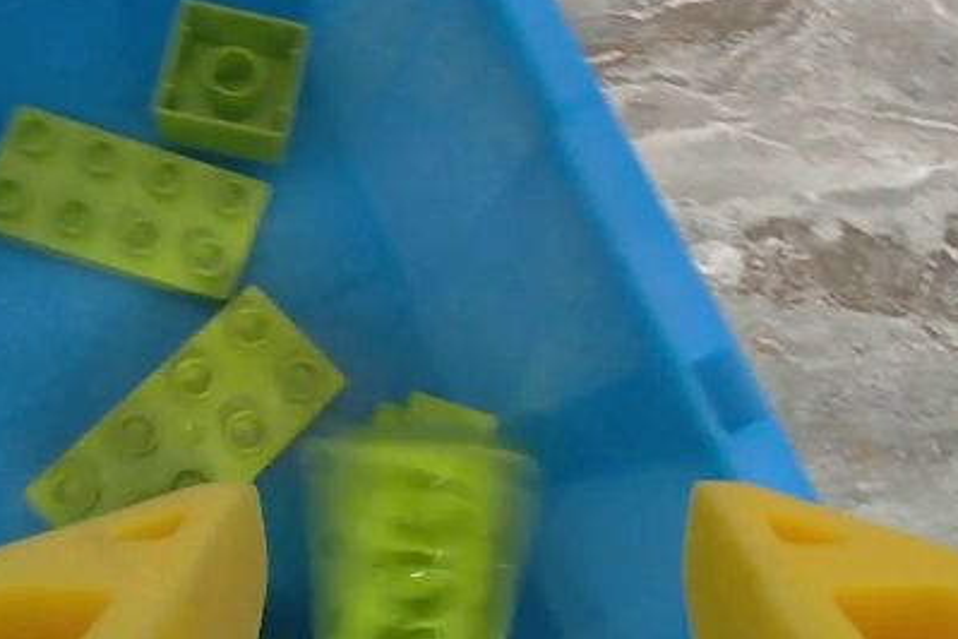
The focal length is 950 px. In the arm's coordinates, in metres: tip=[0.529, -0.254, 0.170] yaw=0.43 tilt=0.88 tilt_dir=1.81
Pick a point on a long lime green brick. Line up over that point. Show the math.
Long lime green brick: at (73, 190)
Going straight down, the gripper lands at: (338, 569)
Error right in the picture ≈ -0.069 m
Error up in the picture ≈ 0.082 m
Picture right, in the arm's axes = (cos(yaw), sin(yaw)) = (cos(0.43), sin(0.43)) = (0.909, 0.417)
Picture up, in the arm's axes = (-sin(yaw), cos(yaw)) = (-0.417, 0.909)
Move = error right * picture right + error up * picture up = -0.069 * (0.909, 0.417) + 0.082 * (-0.417, 0.909) = (-0.097, 0.046) m
Goal = tip + move = (0.529, -0.254) + (-0.097, 0.046) = (0.432, -0.208) m
Distance to move = sqrt((-0.097)^2 + 0.046^2) = 0.107 m
Lined up already (within 0.02 m)? 0.107 >= 0.02, so no
